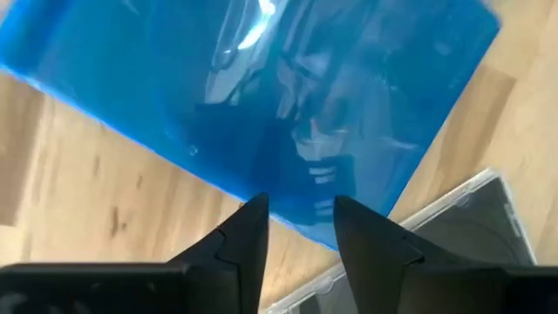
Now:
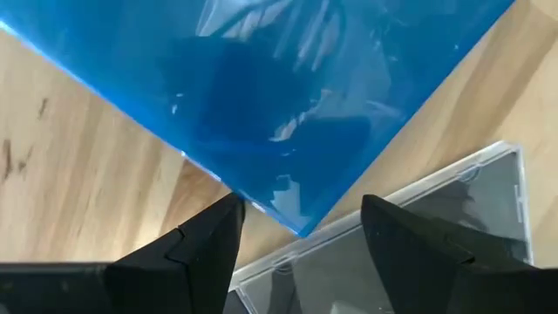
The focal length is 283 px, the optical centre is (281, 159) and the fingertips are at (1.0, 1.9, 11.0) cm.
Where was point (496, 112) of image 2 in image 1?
[477, 147]
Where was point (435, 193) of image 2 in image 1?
[438, 217]
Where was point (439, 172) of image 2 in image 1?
[440, 199]
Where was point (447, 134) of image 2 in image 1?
[440, 170]
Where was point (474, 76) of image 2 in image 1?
[453, 125]
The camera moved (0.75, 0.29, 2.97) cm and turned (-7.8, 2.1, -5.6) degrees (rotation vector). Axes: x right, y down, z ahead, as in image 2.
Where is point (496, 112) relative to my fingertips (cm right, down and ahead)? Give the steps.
Same point in image 1: (477, 147)
Lens distortion: small
With the camera's turn undone = (477, 147) rotated by (7.8, -2.1, 5.6) degrees = (466, 127)
Disparity in x = 466 − 496 = -30 px
Pixels from centre = 466 − 281 = 185 px
Depth = (focal length × move right − pixels from centre × move ahead) ÷ disparity = (283 × 0.75 − 185 × 2.97) ÷ (-30) = (212.25 − 549.45) ÷ (-30) = -337.2 ÷ (-30) = 11.2 cm
Right of the camera = (x − centre x) × depth ÷ focal length = (496 − 281) × 11.2 ÷ 283 = 8.5 cm
Down from the camera = (y − centre y) × depth ÷ focal length = (112 − 159) × 11.2 ÷ 283 = -1.9 cm
Offset = (right, down, depth) − fingertips = (8.5, -1.9, 11.2) − (1.0, 1.9, 11.0) = (7.5, -3.8, 0.2) cm
If I closed now, would that point be between the fingertips? no
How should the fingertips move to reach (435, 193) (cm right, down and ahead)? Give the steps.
Same point in image 1: (438, 217)
Lens distortion: small
With the camera's turn undone = (438, 217) rotated by (7.8, -2.1, 5.6) degrees = (417, 191)
Disparity in x = 417 − 435 = -18 px
Pixels from centre = 417 − 281 = 136 px
Depth = (focal length × move right − pixels from centre × move ahead) ÷ disparity = (283 × 0.75 − 136 × 2.97) ÷ (-18) = (212.25 − 403.92) ÷ (-18) = -191.67 ÷ (-18) = 10.6 cm
Right of the camera = (x − centre x) × depth ÷ focal length = (435 − 281) × 10.6 ÷ 283 = 5.8 cm
Down from the camera = (y − centre y) × depth ÷ focal length = (193 − 159) × 10.6 ÷ 283 = 1.3 cm
Offset = (right, down, depth) − fingertips = (5.8, 1.3, 10.6) − (1.0, 1.9, 11.0) = (4.8, -0.6, -0.4) cm
If I closed now, would that point be between the fingertips? maybe
